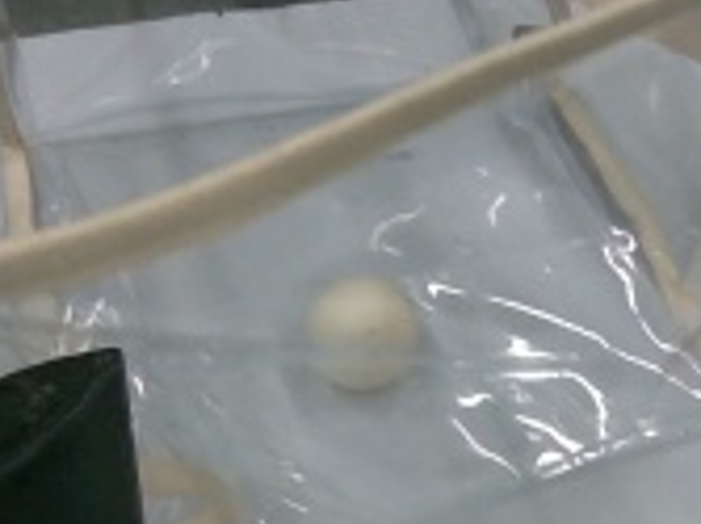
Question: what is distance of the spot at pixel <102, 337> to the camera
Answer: The range from the camera to the spot at pixel <102, 337> is 35.1 cm.

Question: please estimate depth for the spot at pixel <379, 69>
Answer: By my estimate, the spot at pixel <379, 69> is 44.2 cm from the camera.

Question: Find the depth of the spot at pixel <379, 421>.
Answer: In this image, the depth of the spot at pixel <379, 421> is roughly 33.1 cm.

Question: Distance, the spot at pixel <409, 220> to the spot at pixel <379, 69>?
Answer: The Euclidean distance from the spot at pixel <409, 220> to the spot at pixel <379, 69> measures 9.1 cm.

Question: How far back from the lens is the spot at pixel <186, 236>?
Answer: The depth of the spot at pixel <186, 236> is 14.7 cm.

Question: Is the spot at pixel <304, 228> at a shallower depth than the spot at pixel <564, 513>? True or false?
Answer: False

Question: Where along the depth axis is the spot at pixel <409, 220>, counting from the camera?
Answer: Seen from the camera, the spot at pixel <409, 220> lies at a depth of 38.9 cm.

